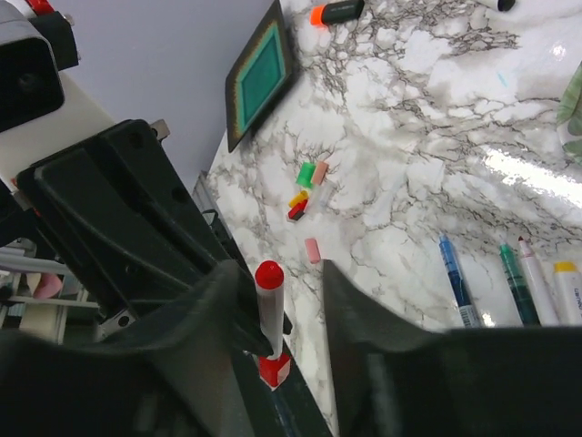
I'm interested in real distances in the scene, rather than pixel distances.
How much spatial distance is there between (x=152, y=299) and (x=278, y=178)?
38.1cm

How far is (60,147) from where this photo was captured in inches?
6.47

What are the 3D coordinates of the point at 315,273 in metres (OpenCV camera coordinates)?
(0.026, 0.063, 0.424)

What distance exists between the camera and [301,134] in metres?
0.514

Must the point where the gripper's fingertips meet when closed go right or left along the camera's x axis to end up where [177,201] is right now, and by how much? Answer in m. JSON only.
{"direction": "left", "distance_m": 0.049}

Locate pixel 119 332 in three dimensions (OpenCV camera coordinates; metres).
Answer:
(-0.038, 0.025, 0.077)

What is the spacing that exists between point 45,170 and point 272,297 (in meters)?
0.108

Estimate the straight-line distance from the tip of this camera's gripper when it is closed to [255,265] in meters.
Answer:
0.403

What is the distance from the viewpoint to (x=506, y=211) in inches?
10.11

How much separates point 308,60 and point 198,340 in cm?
53.2

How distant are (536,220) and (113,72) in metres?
0.731

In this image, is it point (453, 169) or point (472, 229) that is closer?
point (472, 229)

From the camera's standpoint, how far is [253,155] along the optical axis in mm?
632

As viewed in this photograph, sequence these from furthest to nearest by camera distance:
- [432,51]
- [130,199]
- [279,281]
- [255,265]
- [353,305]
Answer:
[255,265] → [432,51] → [130,199] → [279,281] → [353,305]

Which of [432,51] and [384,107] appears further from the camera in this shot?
[384,107]

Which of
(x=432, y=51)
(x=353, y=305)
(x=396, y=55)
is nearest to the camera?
(x=353, y=305)

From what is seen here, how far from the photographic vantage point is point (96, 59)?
0.658m

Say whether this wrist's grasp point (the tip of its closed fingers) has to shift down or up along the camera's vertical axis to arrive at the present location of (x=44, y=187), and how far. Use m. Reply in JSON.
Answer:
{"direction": "up", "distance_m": 0.033}

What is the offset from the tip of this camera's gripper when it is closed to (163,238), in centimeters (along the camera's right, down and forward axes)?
(-5.3, -1.2, 1.2)

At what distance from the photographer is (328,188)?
16.94 inches

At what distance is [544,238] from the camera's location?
0.234m

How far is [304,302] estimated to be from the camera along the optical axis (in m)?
0.429

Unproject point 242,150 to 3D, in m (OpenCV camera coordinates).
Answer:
(-0.097, -0.132, 0.679)

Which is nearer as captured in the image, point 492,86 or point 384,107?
point 492,86

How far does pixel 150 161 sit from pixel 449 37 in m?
0.305

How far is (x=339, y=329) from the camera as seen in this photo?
0.265 feet

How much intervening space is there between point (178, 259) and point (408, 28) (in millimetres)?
358
